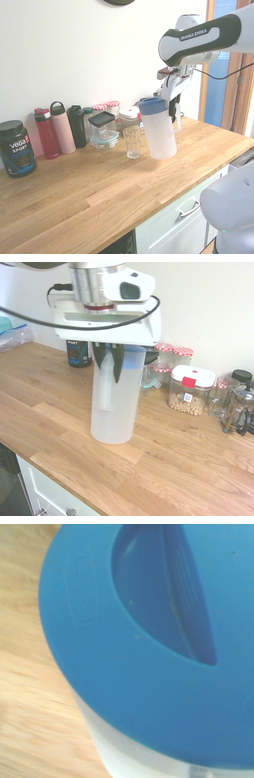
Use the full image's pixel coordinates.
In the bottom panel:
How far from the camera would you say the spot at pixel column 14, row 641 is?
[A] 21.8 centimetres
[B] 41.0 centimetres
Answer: [B]
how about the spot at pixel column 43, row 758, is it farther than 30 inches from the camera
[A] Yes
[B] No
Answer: [B]
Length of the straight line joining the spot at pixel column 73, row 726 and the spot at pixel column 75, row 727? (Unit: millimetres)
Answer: 2 millimetres
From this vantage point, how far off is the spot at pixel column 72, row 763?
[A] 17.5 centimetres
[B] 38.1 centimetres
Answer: [B]
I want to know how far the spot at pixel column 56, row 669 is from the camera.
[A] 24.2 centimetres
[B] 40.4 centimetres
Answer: [B]
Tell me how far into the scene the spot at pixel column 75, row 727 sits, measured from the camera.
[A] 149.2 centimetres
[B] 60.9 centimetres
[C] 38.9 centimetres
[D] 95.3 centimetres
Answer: [C]
